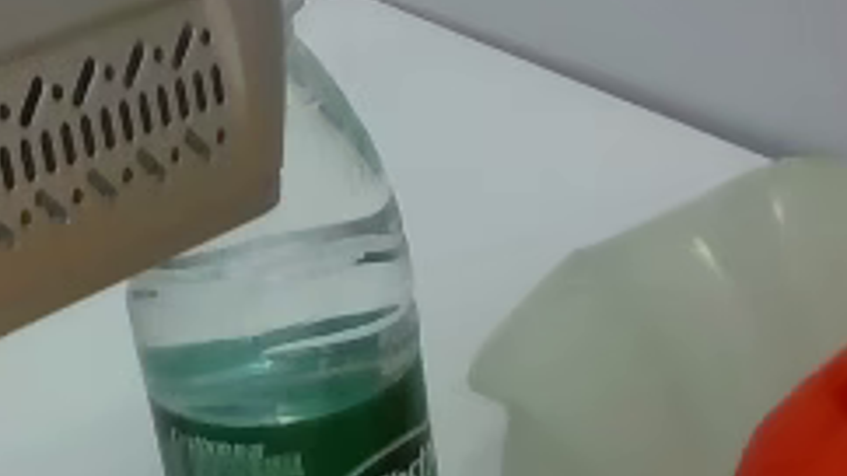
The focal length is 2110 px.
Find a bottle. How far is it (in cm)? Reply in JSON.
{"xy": [281, 362], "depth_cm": 42.4}
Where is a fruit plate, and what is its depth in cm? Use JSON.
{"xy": [638, 362], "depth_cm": 51.4}
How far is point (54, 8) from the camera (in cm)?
25.9
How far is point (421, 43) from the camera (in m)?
0.863
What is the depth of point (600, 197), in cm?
69.7
